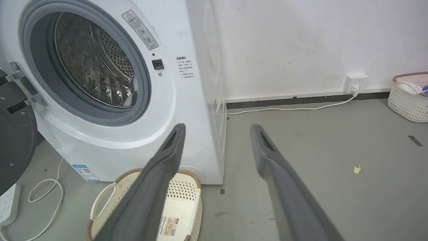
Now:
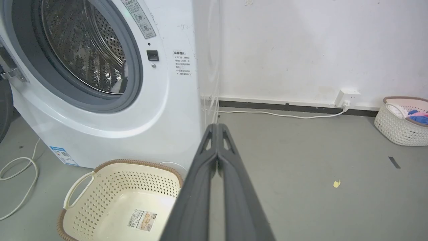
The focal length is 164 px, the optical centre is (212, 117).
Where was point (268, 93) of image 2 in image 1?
[274, 89]
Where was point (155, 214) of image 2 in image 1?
[177, 219]
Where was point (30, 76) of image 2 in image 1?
[50, 99]
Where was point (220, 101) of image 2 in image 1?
[227, 104]
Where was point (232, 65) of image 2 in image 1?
[234, 67]
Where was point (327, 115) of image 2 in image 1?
[337, 103]
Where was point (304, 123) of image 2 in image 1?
[314, 114]
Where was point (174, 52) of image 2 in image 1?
[176, 58]
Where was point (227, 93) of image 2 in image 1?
[233, 95]
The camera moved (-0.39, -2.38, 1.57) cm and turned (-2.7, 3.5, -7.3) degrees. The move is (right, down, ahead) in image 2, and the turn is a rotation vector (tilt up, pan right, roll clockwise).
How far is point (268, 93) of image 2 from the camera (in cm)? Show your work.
Same point in image 1: (274, 89)
Lens distortion: small
Corrected for the turn = (274, 89) rotated by (2.7, -3.5, 7.3) degrees = (267, 89)
Disparity in y = 89 - 93 = -4 px, too small to triangulate
Depth ≈ 90.5 cm
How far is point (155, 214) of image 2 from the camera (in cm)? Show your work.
Same point in image 1: (177, 219)
Lens distortion: small
Corrected for the turn = (177, 219) rotated by (2.7, -3.5, 7.3) degrees = (155, 204)
Disparity in y = 204 - 214 = -10 px
Pixels from centre = 204 - 117 = 87 px
Depth = (focal length · move down - pixels from centre · move ahead) / disparity = (164 · (-2.38) - 87 · 1.57) / (-10) = (-390.32 - 136.59) / (-10) = -526.91 / (-10) = 52.7 cm
